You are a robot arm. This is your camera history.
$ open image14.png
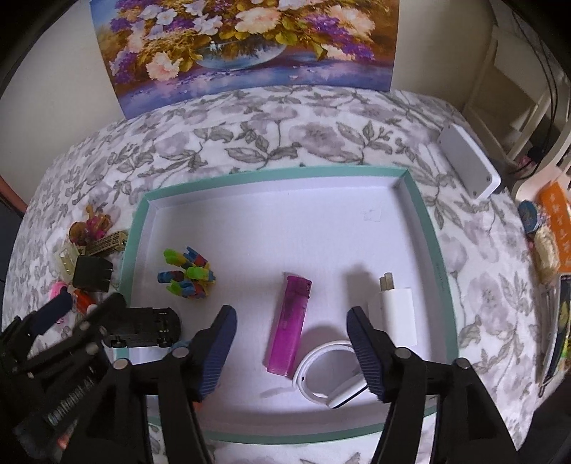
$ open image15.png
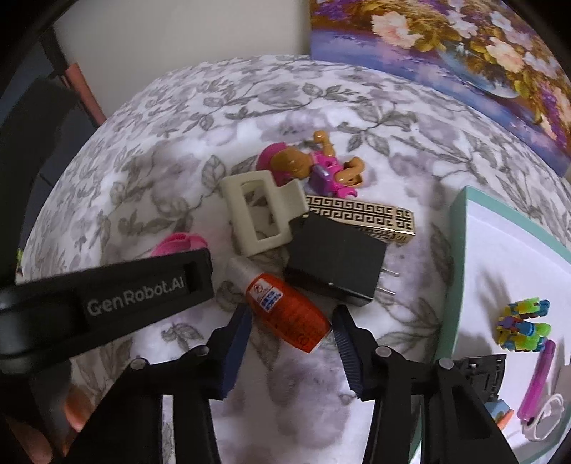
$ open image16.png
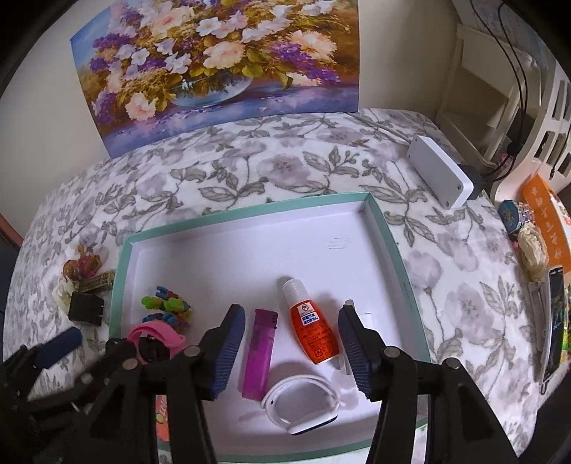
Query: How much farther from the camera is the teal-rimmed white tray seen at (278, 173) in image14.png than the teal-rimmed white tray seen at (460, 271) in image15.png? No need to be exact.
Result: 0.10 m
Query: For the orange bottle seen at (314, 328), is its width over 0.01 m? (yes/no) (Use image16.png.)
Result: yes
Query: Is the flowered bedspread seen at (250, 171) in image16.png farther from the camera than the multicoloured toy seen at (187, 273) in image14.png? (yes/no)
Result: yes
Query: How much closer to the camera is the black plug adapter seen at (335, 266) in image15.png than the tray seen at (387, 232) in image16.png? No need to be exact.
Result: 0.08 m
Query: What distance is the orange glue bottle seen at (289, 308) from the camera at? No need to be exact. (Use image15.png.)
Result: 0.12 m
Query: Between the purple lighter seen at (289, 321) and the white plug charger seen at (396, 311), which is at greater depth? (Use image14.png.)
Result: the purple lighter
